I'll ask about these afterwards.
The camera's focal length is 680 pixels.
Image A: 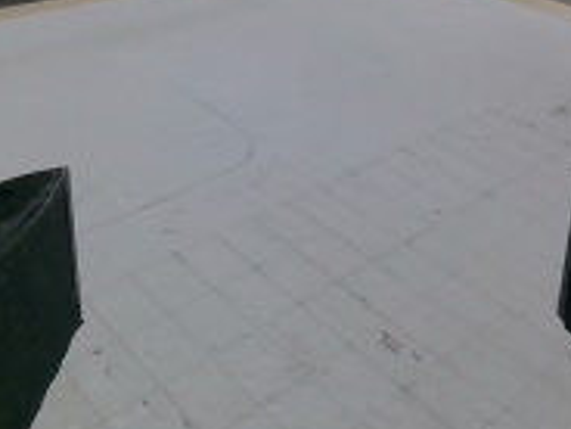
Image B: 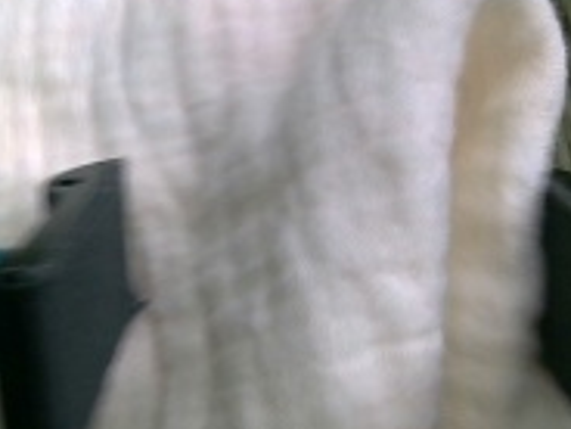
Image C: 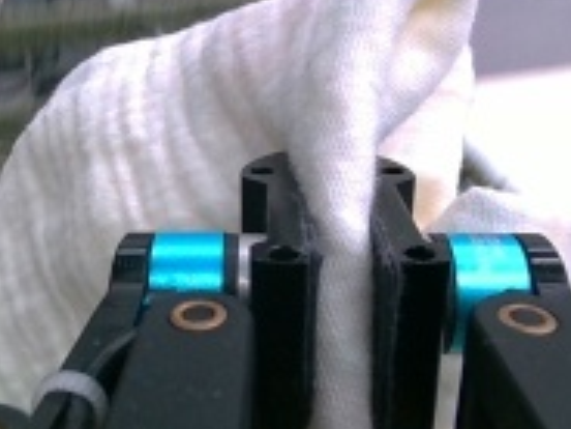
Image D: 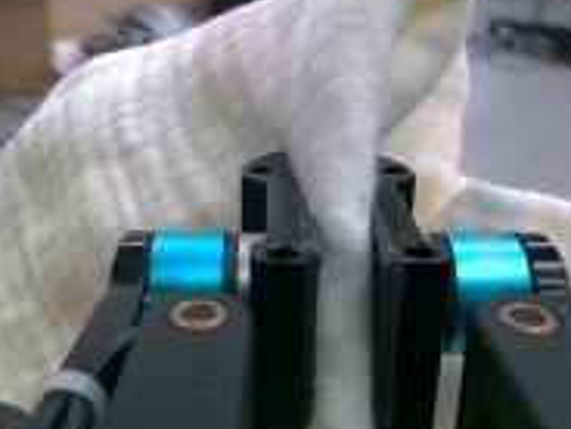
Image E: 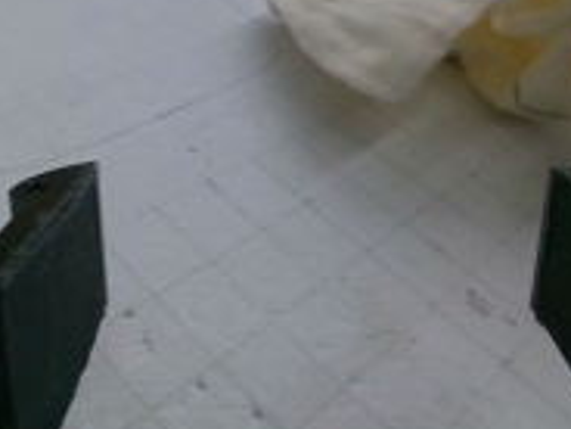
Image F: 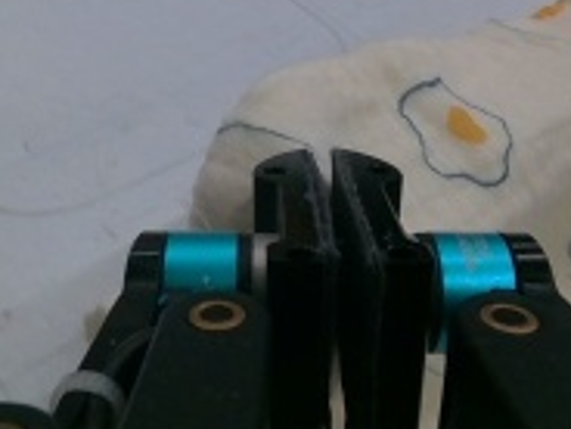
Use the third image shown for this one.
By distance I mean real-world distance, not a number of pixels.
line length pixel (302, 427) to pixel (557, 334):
1.3 inches.
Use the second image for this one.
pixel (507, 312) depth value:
4.0 inches.
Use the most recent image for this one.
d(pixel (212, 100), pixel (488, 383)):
6.5 inches.
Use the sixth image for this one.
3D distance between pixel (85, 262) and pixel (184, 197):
1.3 inches.
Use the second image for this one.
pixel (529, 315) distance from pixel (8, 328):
2.9 inches.
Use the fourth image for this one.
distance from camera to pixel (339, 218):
3.7 inches.
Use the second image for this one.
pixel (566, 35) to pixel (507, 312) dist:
3.5 inches.
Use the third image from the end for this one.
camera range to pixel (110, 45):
103.1 inches.
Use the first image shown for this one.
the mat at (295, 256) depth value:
10.3 inches.
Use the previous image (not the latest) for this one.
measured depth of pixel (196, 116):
8.9 inches.
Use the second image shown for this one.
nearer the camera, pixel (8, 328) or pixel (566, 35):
Pixel (8, 328).
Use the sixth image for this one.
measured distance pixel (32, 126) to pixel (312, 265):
5.6 inches.
